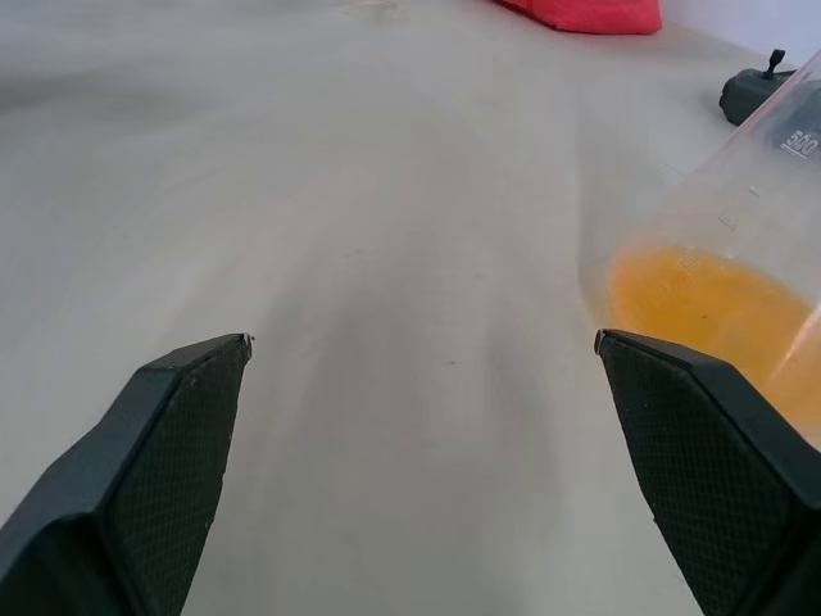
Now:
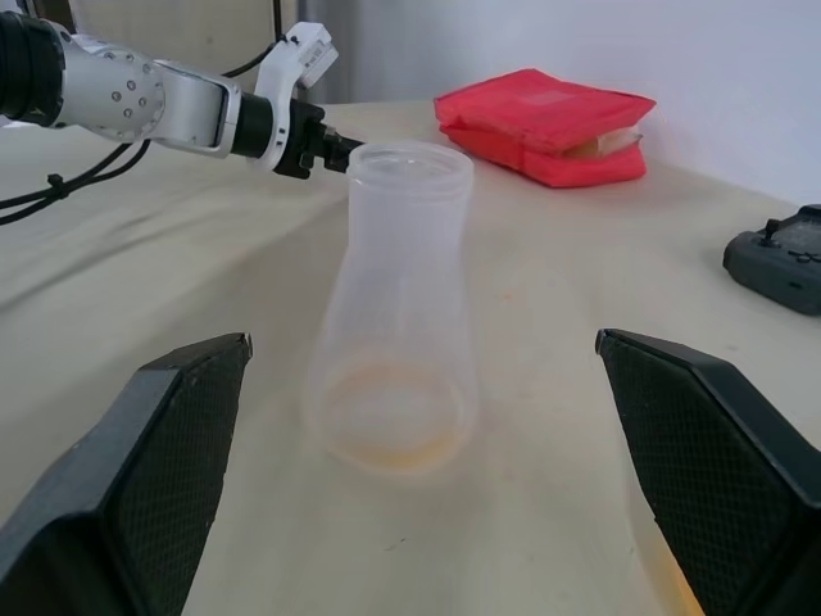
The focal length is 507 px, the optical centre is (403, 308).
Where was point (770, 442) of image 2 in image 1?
on the gripper
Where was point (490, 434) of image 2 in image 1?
[459, 198]
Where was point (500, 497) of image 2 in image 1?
[461, 239]
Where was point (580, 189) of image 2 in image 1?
[588, 35]
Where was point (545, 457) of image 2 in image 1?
[509, 219]
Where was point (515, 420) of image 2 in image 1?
[485, 191]
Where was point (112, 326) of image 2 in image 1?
[95, 91]
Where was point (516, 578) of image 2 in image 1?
[465, 290]
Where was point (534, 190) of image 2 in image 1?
[539, 31]
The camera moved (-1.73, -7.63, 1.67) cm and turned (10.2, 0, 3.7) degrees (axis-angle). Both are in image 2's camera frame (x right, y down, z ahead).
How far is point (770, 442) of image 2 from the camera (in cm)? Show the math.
Match in image 1: it moves with the camera, so can't triangulate
Depth by eye: about 6.1 cm
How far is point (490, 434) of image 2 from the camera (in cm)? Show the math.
Match in image 1: (459, 198)
Lens distortion: small
Without the rotation = (459, 198) rotated by (-10.2, 0, -3.7) degrees = (454, 287)
Parallax in y = 287 - 434 = -147 px
Pixels from centre = 287 - 308 = -21 px
Depth = (focal length * move down - pixels from centre * move ahead) / parallax = (507 * (-7.63) - (-21) * 1.67) / (-147) = (-3868.41 - (-35.07)) / (-147) = -3833.34 / (-147) = 26.1 cm
